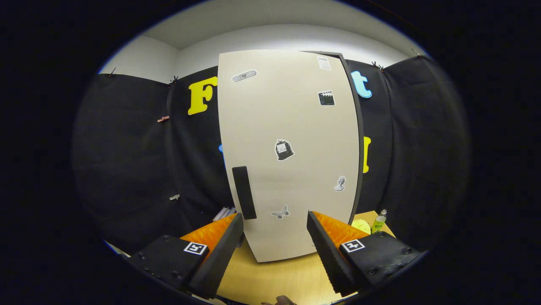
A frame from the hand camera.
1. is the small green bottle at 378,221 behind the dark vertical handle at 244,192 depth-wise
yes
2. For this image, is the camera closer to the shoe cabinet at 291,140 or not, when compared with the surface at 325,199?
yes
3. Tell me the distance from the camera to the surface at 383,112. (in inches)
around 29.3 inches
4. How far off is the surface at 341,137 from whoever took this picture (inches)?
around 12.4 inches
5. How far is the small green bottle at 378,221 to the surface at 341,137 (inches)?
around 22.8 inches
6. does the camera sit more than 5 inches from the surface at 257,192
yes
